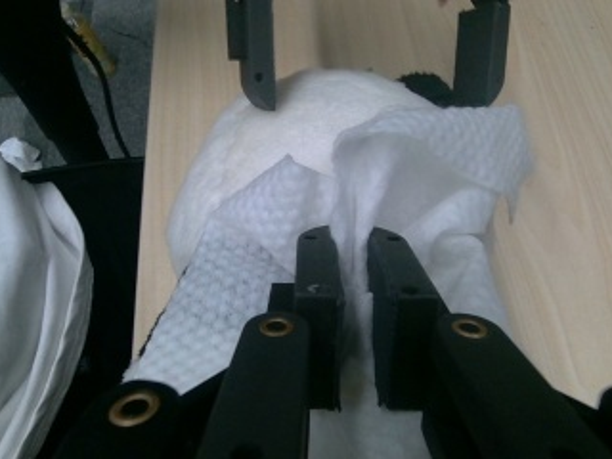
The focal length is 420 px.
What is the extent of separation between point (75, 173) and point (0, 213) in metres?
0.21

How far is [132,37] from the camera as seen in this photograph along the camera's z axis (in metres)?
1.22

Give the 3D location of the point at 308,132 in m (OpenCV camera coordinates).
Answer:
(0.001, -0.032, 0.139)

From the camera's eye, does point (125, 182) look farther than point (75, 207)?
Yes

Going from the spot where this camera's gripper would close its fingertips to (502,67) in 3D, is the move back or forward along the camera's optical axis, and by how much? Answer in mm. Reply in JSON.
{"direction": "forward", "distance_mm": 58}

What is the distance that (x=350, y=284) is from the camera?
10.1cm

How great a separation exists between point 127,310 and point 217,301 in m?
0.27

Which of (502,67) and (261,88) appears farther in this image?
(502,67)

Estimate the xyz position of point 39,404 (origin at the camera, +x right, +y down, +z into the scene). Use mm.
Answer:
(-175, 115, 270)

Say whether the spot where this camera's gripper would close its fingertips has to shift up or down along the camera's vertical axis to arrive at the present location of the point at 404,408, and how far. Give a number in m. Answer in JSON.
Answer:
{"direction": "down", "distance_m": 0.026}

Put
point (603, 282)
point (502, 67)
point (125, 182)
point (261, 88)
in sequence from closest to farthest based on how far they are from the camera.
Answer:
point (261, 88), point (502, 67), point (603, 282), point (125, 182)

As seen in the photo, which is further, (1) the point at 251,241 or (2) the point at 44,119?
(2) the point at 44,119

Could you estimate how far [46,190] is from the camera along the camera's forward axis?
36.3cm

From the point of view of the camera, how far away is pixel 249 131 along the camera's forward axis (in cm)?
15.2

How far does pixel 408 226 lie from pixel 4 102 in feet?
4.56

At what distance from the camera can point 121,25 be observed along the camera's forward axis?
1243mm

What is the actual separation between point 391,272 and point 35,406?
28.9cm

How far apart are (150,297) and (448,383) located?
207mm

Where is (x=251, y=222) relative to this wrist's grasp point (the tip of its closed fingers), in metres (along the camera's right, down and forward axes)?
(-0.024, -0.008, 0.002)

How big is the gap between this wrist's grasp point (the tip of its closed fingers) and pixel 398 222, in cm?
2.1

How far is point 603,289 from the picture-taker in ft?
0.74

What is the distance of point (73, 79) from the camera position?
1.489 feet

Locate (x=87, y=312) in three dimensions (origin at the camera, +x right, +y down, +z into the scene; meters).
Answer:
(-0.167, 0.063, 0.315)

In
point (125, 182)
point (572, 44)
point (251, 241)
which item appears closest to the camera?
point (251, 241)

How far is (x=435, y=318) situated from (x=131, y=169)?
1.543ft

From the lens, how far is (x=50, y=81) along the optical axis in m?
0.43

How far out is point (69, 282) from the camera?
31.0cm
